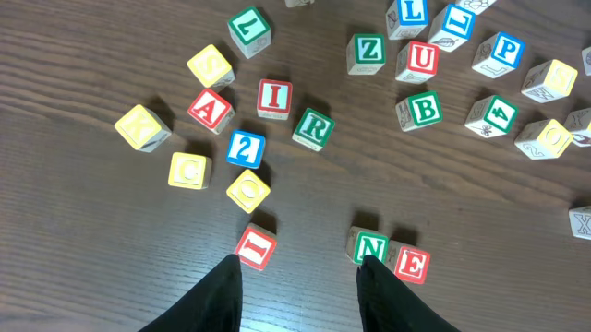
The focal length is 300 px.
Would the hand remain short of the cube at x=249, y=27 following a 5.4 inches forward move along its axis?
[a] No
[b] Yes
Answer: b
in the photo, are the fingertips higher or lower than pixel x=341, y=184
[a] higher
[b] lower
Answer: b
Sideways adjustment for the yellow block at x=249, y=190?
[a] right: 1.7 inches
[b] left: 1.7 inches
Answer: b
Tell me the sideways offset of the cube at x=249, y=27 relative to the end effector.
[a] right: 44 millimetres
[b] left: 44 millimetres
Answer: b
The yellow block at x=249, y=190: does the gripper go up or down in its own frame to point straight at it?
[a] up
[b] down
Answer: b
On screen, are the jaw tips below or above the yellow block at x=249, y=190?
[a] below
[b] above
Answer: a
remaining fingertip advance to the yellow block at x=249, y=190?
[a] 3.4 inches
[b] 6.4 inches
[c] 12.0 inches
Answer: b
